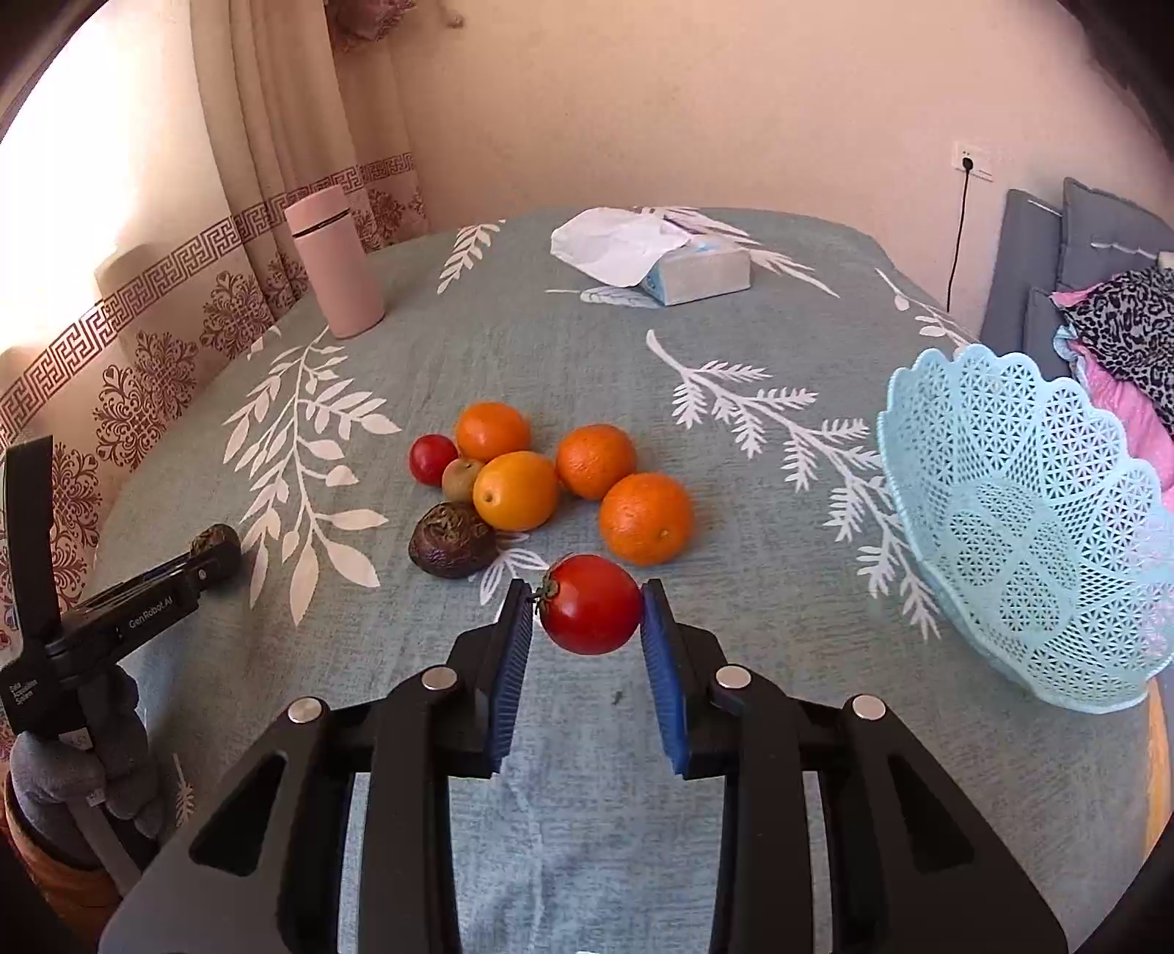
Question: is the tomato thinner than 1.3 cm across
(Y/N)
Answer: N

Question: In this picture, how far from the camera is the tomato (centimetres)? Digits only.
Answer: 11.1

